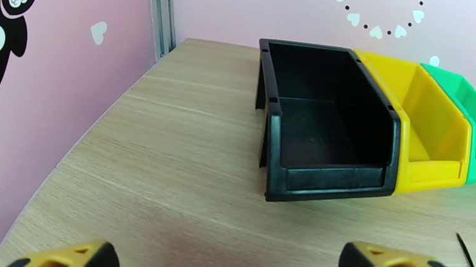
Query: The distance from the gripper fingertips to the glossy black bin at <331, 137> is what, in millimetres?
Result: 231 mm
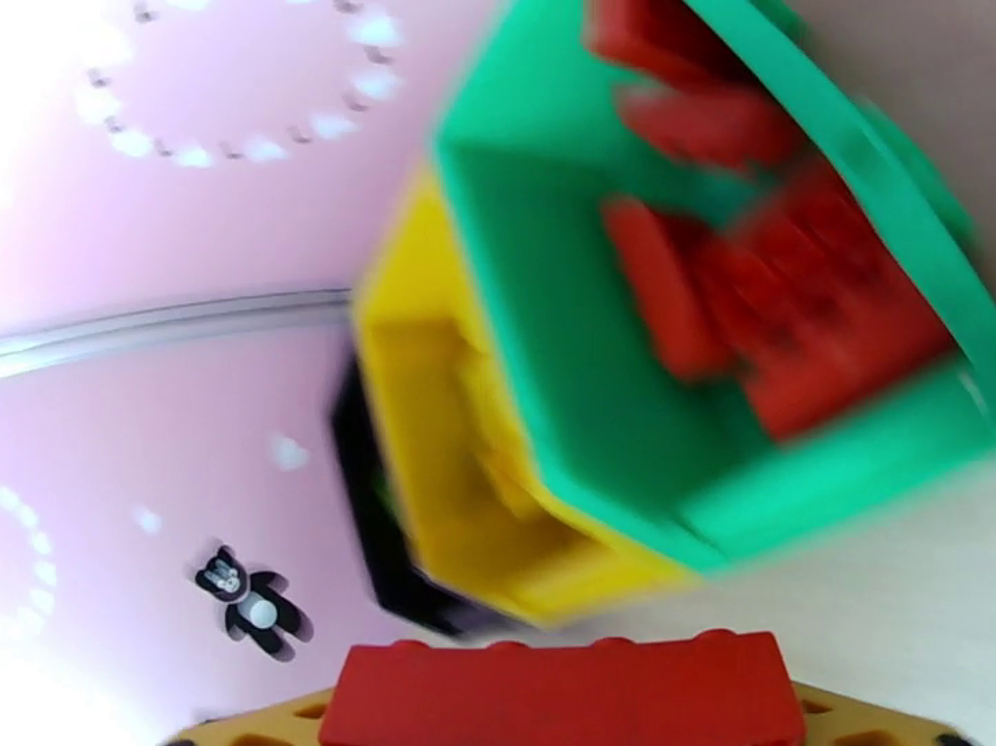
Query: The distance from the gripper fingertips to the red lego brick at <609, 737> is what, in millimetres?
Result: 36 mm
